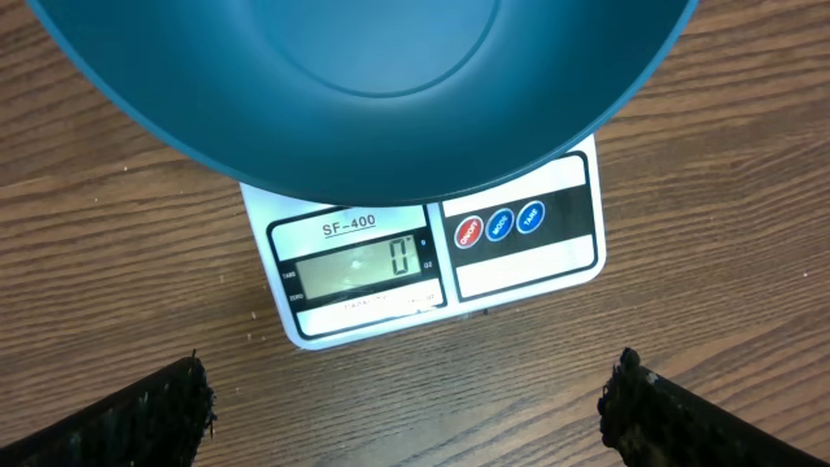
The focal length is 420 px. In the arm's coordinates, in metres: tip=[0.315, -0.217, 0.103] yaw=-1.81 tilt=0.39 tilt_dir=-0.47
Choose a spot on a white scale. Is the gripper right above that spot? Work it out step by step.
White scale: at (379, 270)
Spot straight below the gripper: (395, 294)
Error right in the picture ~ -0.008 m
Error up in the picture ~ 0.010 m
Picture right, in the arm's axes = (cos(yaw), sin(yaw)) = (cos(-1.81), sin(-1.81)) = (-0.237, -0.972)
Picture up, in the arm's axes = (-sin(yaw), cos(yaw)) = (0.972, -0.237)
Move = error right * picture right + error up * picture up = -0.008 * (-0.237, -0.972) + 0.010 * (0.972, -0.237) = (0.012, 0.005) m
New position = tip + move = (0.315, -0.217) + (0.012, 0.005) = (0.327, -0.212) m
Length of the move = sqrt(0.012**2 + 0.005**2) = 0.013 m
Lined up (within 0.02 m)? 0.013 < 0.02, so yes
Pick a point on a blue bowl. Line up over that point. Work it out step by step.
Blue bowl: at (370, 103)
Spot straight below the gripper: (395, 294)
Error right in the picture ~ -0.011 m
Error up in the picture ~ 0.081 m
Picture right, in the arm's axes = (cos(yaw), sin(yaw)) = (cos(-1.81), sin(-1.81)) = (-0.237, -0.972)
Picture up, in the arm's axes = (-sin(yaw), cos(yaw)) = (0.972, -0.237)
Move = error right * picture right + error up * picture up = -0.011 * (-0.237, -0.972) + 0.081 * (0.972, -0.237) = (0.081, -0.009) m
New position = tip + move = (0.315, -0.217) + (0.081, -0.009) = (0.396, -0.226) m
Length of the move = sqrt(0.081**2 + (-0.009)**2) = 0.081 m
Lined up to begin with (within 0.02 m)? 0.081 >= 0.02, so no
